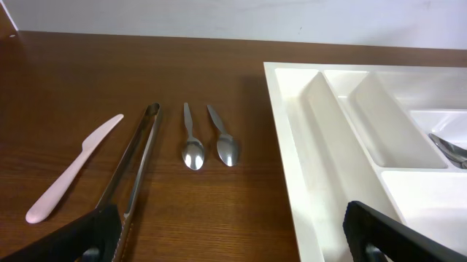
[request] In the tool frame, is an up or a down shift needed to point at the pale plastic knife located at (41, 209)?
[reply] Down.
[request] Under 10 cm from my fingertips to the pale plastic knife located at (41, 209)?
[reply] No.
